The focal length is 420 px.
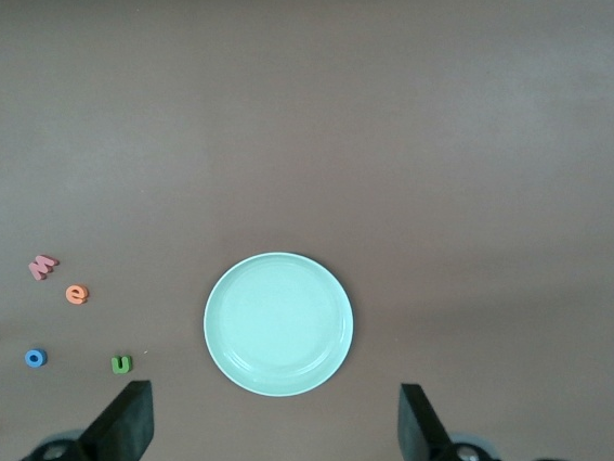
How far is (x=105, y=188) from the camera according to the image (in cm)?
55.6

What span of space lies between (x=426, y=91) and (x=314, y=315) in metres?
0.329

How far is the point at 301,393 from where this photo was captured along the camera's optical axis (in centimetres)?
56.4

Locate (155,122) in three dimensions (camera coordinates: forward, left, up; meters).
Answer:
(0.547, 0.197, 0.141)

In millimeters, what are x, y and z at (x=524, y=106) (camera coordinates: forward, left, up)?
(547, -284, 161)

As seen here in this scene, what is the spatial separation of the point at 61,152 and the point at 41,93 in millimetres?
77

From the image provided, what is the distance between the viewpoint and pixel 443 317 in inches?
22.65

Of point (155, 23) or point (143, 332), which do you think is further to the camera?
point (143, 332)

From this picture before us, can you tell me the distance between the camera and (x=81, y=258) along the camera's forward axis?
566mm

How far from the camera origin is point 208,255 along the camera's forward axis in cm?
56.6

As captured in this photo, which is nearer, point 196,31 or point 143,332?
point 196,31

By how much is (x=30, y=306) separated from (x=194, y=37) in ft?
1.396

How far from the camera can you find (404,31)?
1.761 feet

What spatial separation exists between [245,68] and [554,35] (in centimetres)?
40.0

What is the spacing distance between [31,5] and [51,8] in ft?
0.080

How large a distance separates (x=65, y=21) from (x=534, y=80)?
606mm

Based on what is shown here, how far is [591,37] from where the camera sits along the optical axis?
53.9 centimetres

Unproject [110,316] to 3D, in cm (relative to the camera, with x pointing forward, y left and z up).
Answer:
(57.5, 27.1, -11.9)

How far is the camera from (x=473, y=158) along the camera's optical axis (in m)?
0.554

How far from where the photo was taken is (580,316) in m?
0.575

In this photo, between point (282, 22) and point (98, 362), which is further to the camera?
point (98, 362)
